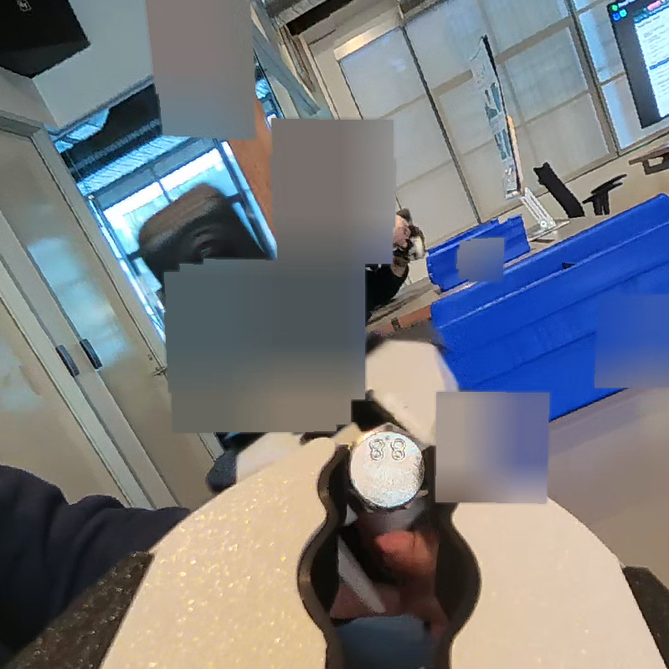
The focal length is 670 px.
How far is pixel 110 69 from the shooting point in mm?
4537

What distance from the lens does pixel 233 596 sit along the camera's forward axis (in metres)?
0.08

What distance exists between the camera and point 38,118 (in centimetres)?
436.8

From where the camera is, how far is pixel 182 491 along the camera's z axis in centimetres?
384.9
